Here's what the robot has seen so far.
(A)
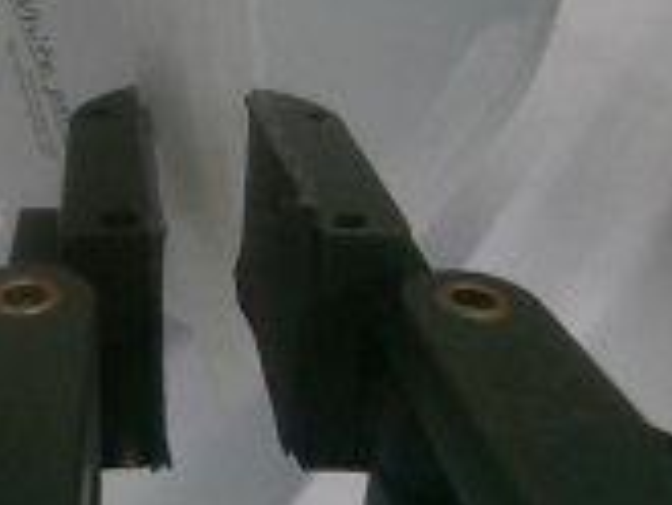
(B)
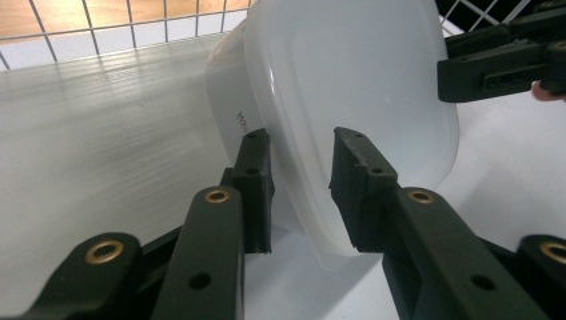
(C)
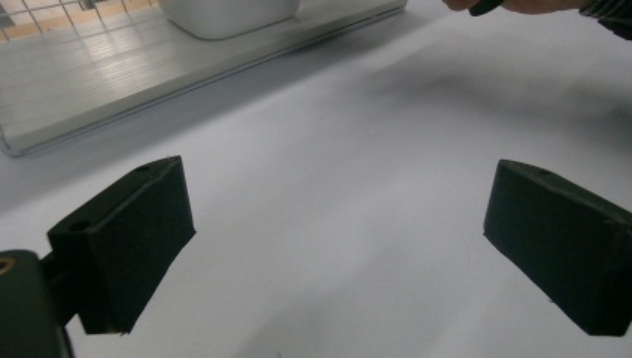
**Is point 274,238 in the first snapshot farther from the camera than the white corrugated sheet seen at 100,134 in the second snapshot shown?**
no

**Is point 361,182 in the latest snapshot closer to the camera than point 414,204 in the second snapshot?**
no

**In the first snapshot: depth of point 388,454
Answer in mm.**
86 mm

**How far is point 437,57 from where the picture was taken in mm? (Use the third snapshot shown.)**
309 mm

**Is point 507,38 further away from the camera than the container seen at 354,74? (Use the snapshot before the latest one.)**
yes

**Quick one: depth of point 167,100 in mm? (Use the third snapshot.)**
251 mm

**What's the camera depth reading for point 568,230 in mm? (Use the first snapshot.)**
256 mm

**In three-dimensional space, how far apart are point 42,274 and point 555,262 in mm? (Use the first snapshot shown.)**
190 mm

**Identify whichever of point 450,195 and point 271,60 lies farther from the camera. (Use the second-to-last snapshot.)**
point 450,195

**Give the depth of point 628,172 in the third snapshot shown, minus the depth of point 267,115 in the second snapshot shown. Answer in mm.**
99 mm

